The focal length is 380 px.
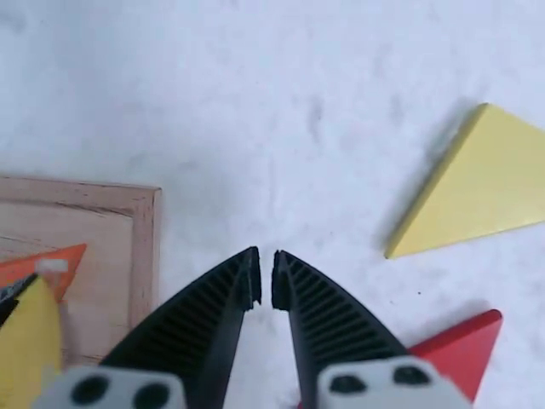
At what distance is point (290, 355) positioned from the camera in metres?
0.175

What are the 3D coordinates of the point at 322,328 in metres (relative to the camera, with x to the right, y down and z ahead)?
(0.010, 0.030, 0.095)

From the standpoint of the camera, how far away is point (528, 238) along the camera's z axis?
15.4cm

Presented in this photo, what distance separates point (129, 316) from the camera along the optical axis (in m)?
0.179

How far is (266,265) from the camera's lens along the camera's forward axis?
169mm

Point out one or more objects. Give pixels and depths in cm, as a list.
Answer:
- yellow triangle [485, 182]: 14.7 cm
- table [256, 102]: 15.7 cm

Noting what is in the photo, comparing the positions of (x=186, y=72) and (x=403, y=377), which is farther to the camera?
(x=186, y=72)

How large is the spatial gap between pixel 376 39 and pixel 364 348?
11.4cm

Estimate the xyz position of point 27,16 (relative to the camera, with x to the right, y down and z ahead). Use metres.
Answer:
(-0.107, -0.079, 0.161)

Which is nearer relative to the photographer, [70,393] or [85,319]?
[70,393]

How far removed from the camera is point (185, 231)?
17.1cm

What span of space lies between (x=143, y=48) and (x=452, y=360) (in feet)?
0.593

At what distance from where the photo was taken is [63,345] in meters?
0.184

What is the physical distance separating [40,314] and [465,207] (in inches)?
7.03

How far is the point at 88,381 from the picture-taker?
74 mm

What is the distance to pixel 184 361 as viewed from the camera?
0.273 feet

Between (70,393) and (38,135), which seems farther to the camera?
(38,135)

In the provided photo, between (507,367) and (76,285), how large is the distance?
19.6 centimetres
